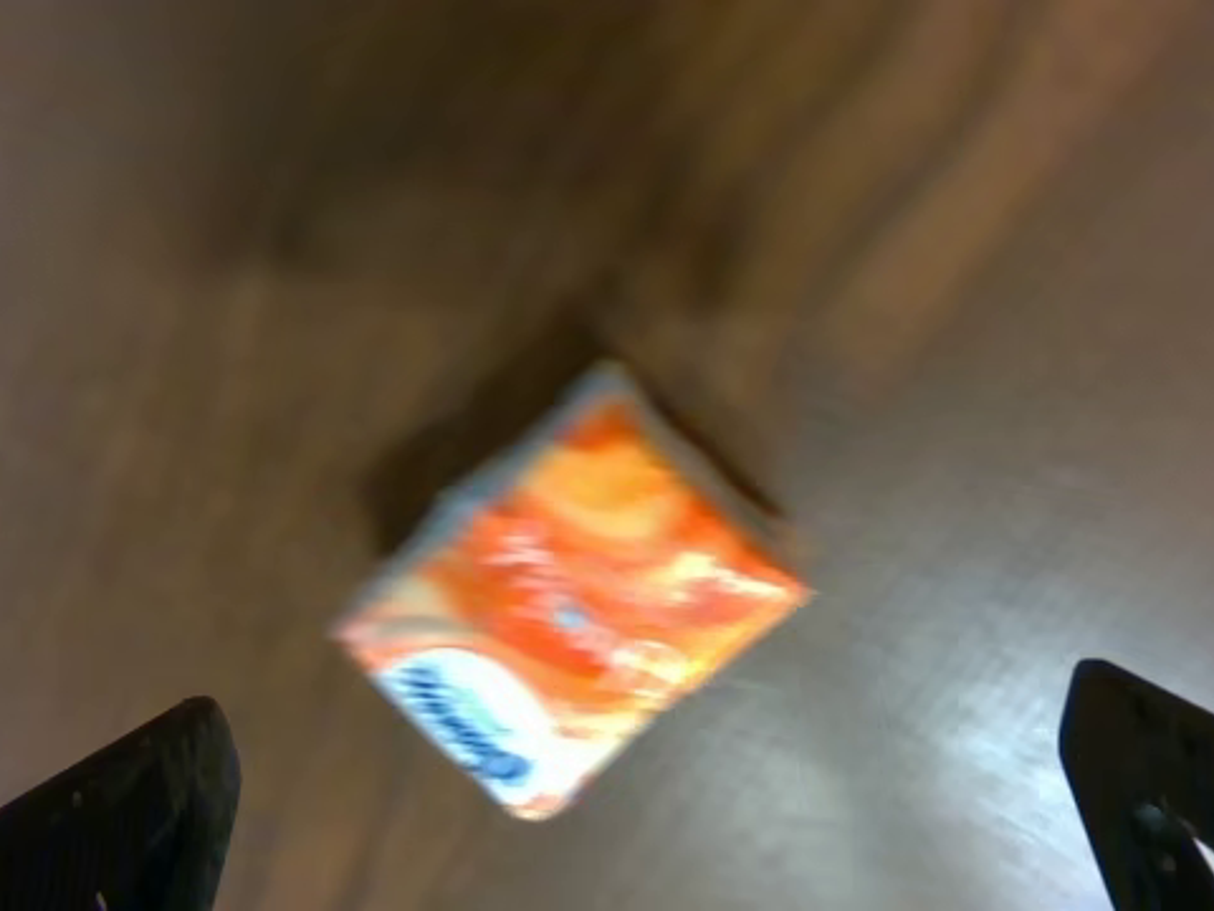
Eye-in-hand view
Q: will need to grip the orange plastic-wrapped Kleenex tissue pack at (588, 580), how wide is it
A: About 71 mm.
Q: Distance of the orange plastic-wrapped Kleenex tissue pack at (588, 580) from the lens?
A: Looks like 144 mm.
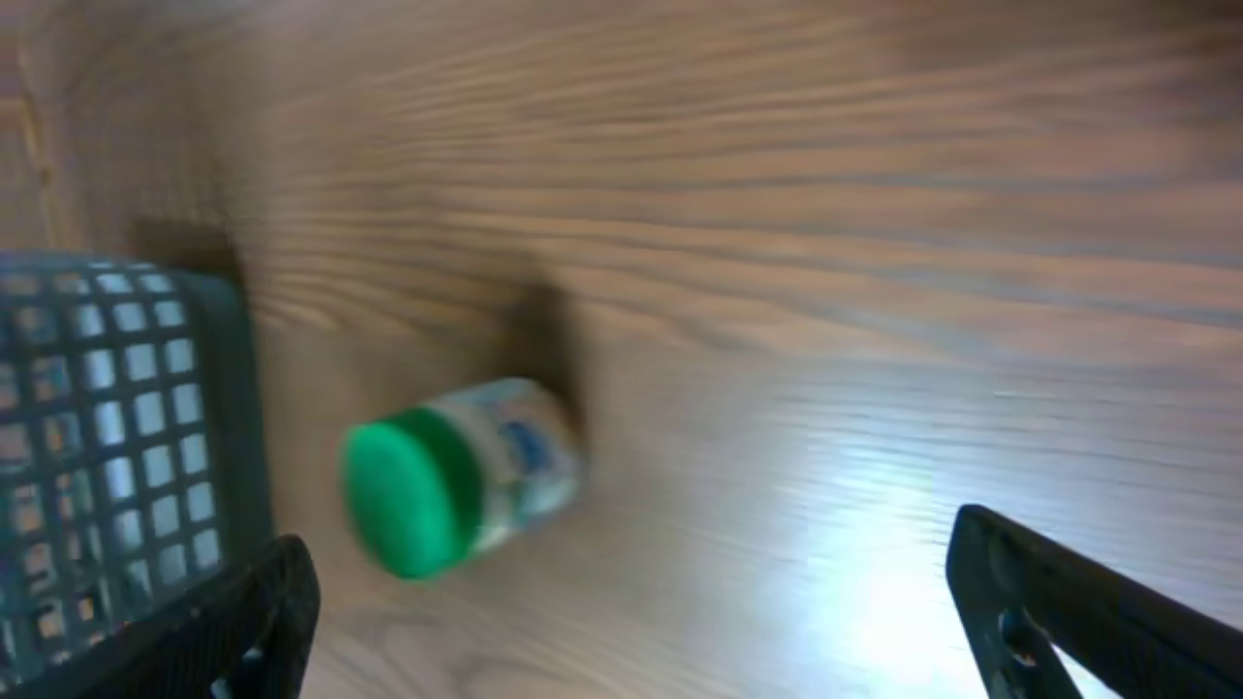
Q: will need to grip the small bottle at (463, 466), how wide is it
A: About 62 mm.
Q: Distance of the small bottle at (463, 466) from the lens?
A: Looks like 232 mm.
